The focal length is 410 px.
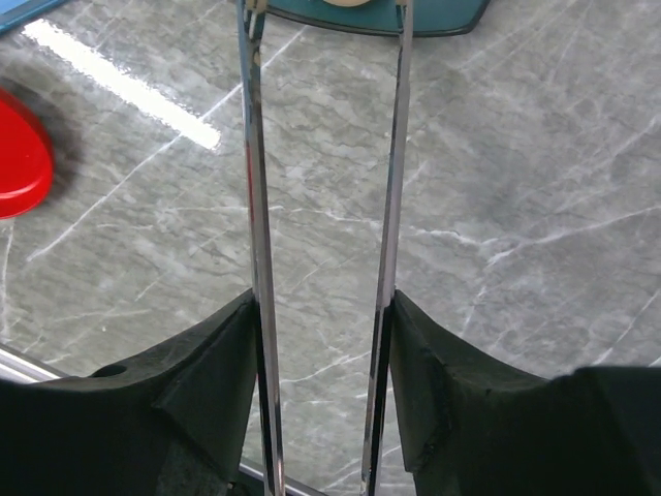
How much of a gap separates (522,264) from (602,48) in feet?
0.51

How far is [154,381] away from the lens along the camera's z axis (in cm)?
6.8

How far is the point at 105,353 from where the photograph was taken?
37.8 cm

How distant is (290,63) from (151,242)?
17.8 centimetres

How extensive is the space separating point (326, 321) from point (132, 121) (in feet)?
0.71

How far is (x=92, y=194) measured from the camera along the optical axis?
0.31 metres

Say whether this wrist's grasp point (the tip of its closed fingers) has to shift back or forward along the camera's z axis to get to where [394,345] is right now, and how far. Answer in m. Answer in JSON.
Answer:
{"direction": "back", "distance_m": 0.024}

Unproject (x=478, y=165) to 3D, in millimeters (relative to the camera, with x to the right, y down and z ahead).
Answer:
(100, -57, 290)

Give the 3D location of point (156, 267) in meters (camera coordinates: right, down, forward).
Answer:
(-0.151, 0.018, 0.337)

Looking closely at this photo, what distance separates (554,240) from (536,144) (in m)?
0.08

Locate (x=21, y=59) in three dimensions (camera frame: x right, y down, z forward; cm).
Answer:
(-21.6, -12.7, 27.5)

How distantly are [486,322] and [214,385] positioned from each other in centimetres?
29.7

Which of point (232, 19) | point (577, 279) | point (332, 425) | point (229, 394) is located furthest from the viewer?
point (332, 425)

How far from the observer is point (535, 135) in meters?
0.28

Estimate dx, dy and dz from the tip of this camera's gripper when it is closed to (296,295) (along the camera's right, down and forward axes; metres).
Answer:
(-0.029, 0.023, 0.192)

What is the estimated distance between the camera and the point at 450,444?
62mm

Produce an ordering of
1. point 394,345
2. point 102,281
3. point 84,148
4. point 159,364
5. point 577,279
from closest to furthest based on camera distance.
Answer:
1. point 159,364
2. point 394,345
3. point 84,148
4. point 577,279
5. point 102,281

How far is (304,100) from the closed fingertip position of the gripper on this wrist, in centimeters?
17.4

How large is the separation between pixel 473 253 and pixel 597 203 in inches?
3.76

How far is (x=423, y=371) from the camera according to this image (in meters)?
0.08

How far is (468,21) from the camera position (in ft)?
0.76

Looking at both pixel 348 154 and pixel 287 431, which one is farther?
pixel 287 431

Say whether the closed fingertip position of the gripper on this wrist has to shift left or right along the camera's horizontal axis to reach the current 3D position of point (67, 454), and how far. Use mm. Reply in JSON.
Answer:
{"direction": "left", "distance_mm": 28}

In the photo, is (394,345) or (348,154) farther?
(348,154)

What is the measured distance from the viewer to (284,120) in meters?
0.28

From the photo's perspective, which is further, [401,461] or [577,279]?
[401,461]

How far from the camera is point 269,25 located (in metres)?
0.26
